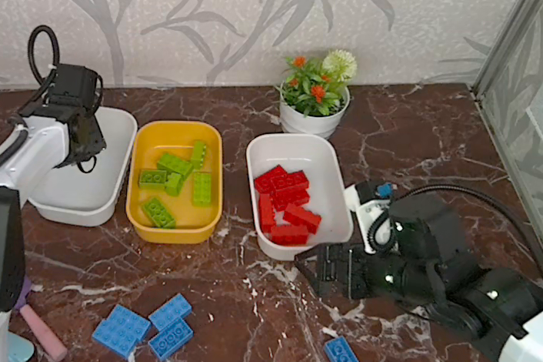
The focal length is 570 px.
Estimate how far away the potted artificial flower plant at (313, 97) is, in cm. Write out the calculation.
Opposite edges: (305, 134), (321, 60)
Physical span ~ 14.3 cm
Span in pixels = sqrt((321 - 305)**2 + (134 - 60)**2) = 76 px
Distance from the camera = focal length * physical span / span in pixels = 570 * 14.3 / 76 = 107.2 cm
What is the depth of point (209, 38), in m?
1.179
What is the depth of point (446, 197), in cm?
105.9
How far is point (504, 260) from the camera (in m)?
0.975
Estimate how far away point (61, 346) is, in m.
0.865
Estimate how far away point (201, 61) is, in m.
1.221
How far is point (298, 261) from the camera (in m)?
0.747
